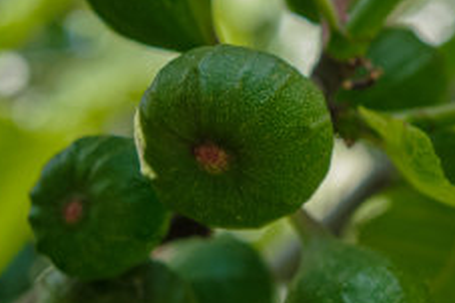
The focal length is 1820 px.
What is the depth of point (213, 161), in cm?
38.2
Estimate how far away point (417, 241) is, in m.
0.49
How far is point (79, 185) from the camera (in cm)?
41.3
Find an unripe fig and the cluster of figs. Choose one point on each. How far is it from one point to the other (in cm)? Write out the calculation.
Unripe fig: at (233, 137), depth ≈ 37.7 cm
Cluster of figs: at (207, 181), depth ≈ 38.5 cm
Offset in the image plane ≈ 1.2 cm
Depth offset = 38.5 − 37.7 = 0.8 cm
Distance = √(offset in the image plane² + depth offset²) = √(1.2² + 0.8²) = 1.4 cm
